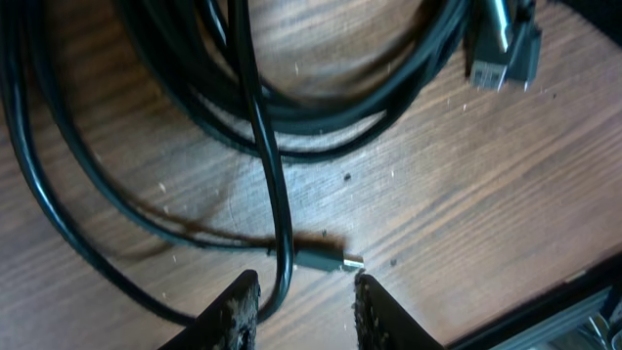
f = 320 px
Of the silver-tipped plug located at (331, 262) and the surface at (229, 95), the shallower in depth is the surface at (229, 95).
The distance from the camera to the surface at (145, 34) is 88 mm.
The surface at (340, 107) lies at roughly 119 mm from the camera.
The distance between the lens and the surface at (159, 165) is 112 mm.
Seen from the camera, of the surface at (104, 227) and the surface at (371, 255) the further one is the surface at (371, 255).
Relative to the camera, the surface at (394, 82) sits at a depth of 117 mm.
